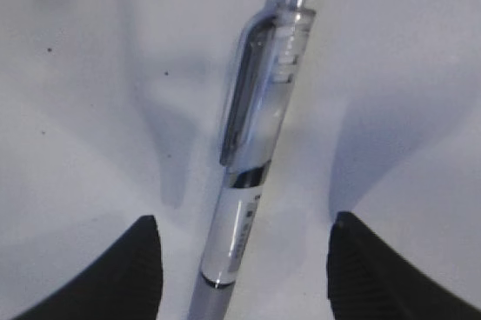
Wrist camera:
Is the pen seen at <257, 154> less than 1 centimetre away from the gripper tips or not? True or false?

False.

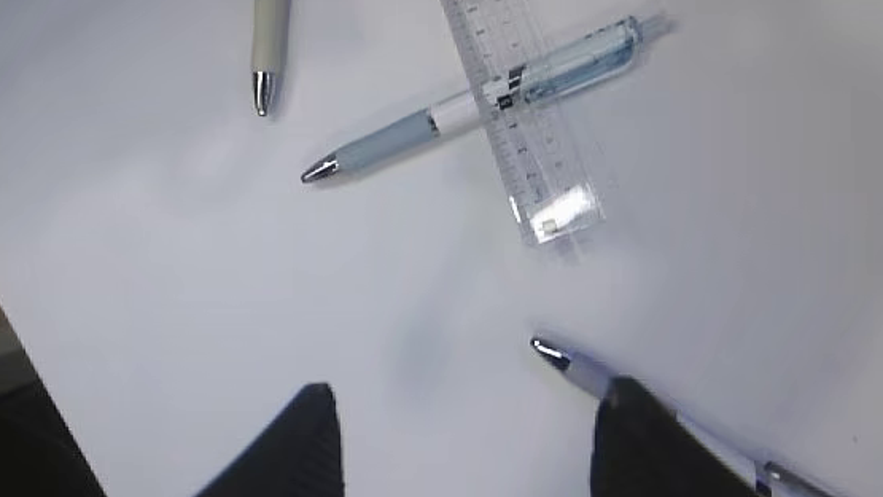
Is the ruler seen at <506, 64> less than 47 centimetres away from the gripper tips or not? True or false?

True.

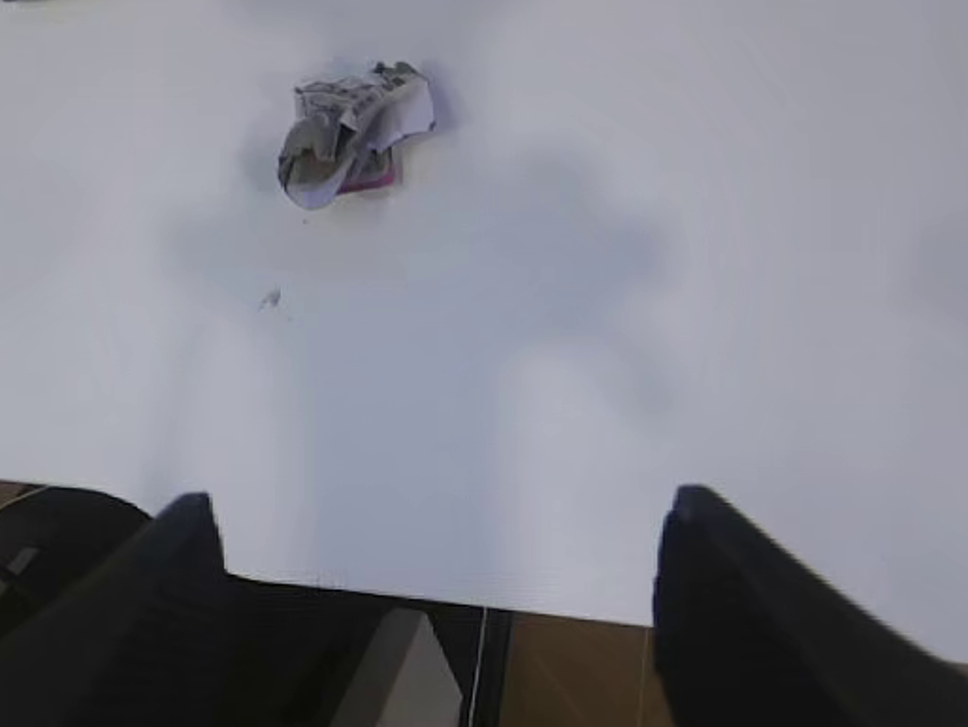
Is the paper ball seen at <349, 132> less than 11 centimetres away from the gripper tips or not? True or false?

False.

